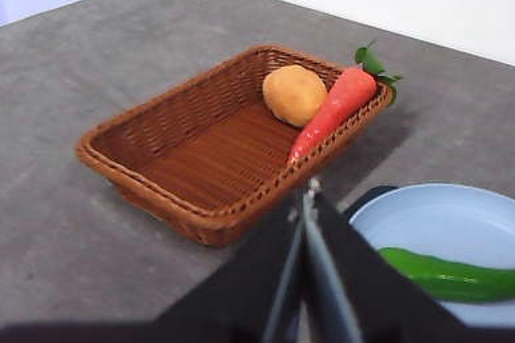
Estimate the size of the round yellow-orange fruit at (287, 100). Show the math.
Actual size ≈ 6.2 cm
Endpoints: (279, 119), (304, 68)
Apparent size = √((304 − 279)² + (119 − 68)²) = 57 px
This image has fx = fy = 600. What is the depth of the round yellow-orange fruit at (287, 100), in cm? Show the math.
Depth = focal length × actual size / apparent size = 600 × 6.2 / 57 = 65.3 cm
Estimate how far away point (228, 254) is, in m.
0.511
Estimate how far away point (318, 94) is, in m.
0.630
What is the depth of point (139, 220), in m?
0.544
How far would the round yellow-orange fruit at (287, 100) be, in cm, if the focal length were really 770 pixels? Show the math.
Depth = focal length × actual size / apparent size = 770 × 6.2 / 57 = 83.8 cm
